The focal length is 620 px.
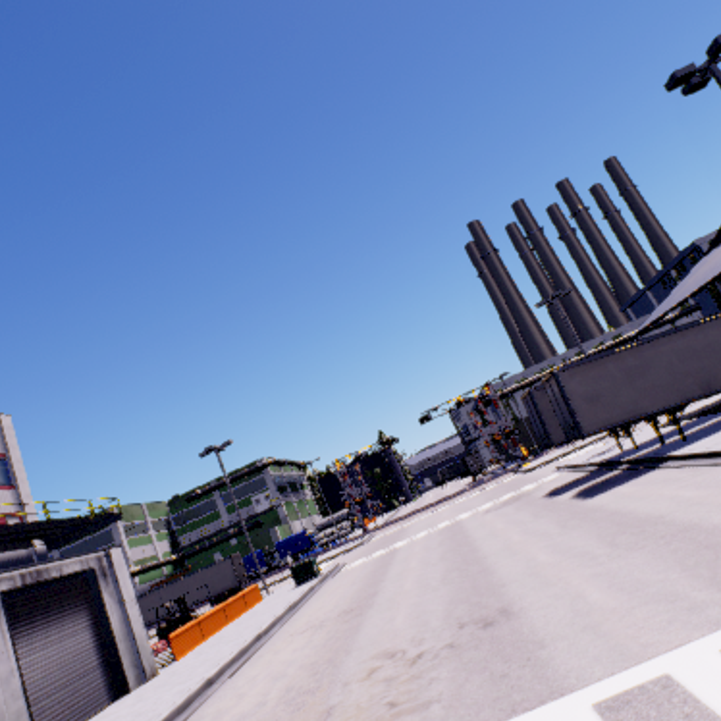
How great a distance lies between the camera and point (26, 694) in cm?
1683

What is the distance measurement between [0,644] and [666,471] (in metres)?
20.1

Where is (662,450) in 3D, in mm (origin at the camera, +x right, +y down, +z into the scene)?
(11245, 3307, 23682)

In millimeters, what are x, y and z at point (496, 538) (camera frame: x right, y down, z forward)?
(4651, 6110, 21781)

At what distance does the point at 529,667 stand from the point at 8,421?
33.8m

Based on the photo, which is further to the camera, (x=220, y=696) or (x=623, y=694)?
(x=220, y=696)

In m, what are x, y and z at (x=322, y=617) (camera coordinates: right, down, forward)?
(-1.30, 8.65, 21.24)

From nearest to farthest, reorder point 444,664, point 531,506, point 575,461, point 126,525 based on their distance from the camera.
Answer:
point 444,664 → point 531,506 → point 575,461 → point 126,525

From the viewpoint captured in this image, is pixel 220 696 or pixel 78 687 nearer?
pixel 220 696

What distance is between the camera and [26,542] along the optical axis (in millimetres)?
31501

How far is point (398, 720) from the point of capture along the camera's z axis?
8594 mm

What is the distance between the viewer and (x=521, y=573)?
14.4 m

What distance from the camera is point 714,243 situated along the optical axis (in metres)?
37.8

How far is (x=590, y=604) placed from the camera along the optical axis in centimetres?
993

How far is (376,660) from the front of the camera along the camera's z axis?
12.3 m

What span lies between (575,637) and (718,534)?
3643 millimetres

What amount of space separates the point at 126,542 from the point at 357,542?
114 ft

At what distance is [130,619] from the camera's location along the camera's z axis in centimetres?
2284

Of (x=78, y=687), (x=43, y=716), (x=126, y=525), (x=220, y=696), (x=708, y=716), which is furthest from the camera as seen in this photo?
(x=126, y=525)

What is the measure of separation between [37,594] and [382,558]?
18.4 meters

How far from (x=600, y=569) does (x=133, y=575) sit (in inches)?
2843

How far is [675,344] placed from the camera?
78.9ft

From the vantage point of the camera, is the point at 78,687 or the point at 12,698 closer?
the point at 12,698
